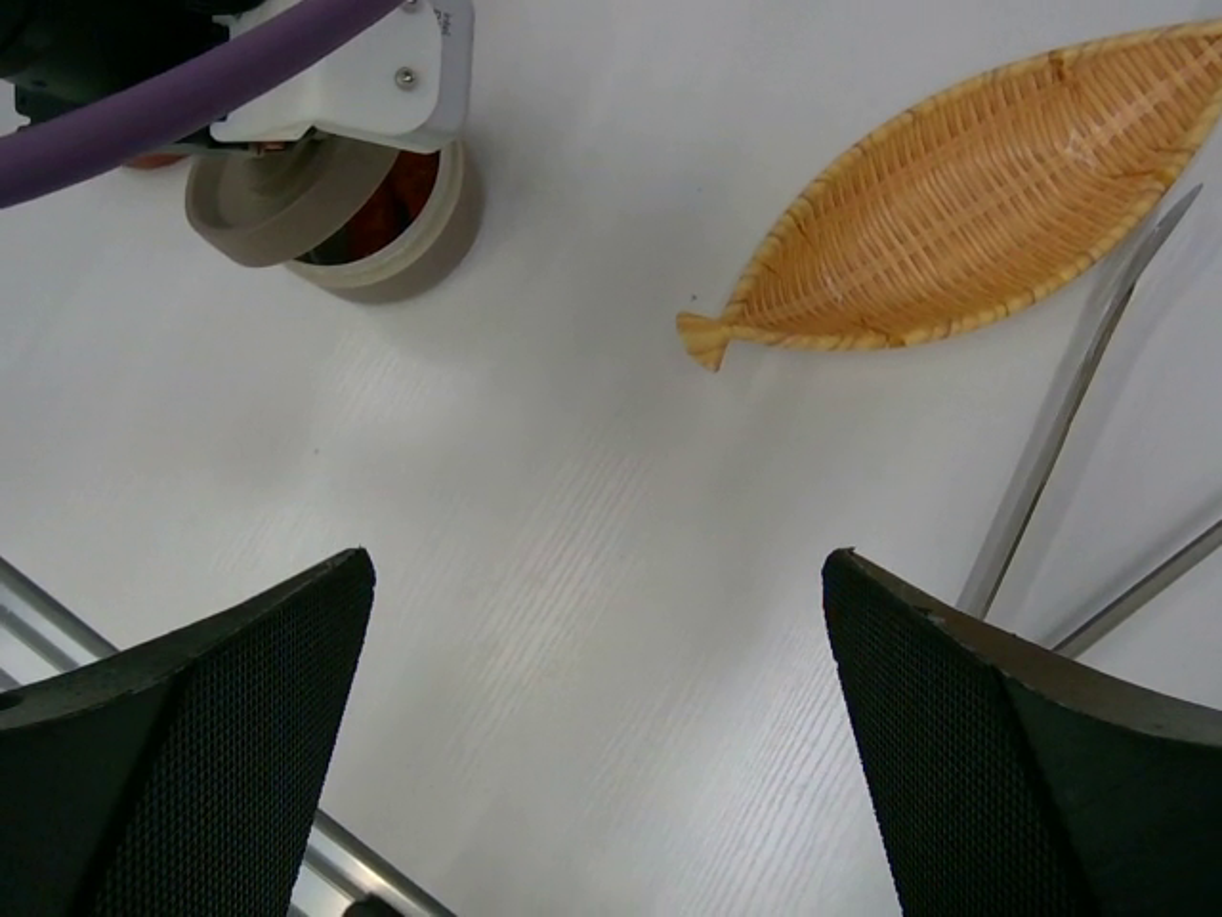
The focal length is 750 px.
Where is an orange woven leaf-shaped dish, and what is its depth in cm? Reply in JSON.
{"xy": [986, 195], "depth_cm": 35.2}
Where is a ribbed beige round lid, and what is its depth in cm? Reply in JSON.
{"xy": [264, 209], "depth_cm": 31.0}
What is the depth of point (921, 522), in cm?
35.0
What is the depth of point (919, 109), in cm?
34.2
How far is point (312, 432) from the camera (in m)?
0.411
